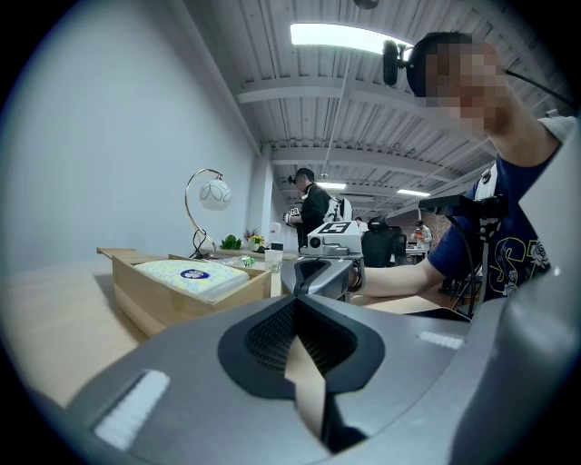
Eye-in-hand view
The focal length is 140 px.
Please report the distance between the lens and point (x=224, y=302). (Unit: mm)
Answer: 131 mm.
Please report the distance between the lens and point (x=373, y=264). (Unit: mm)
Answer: 1110 mm.
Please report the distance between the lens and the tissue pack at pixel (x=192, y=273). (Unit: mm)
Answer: 165 mm.
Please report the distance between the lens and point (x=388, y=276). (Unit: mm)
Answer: 272 mm.
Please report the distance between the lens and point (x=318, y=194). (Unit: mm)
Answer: 1378 mm.
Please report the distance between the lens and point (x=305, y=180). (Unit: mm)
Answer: 1550 mm.
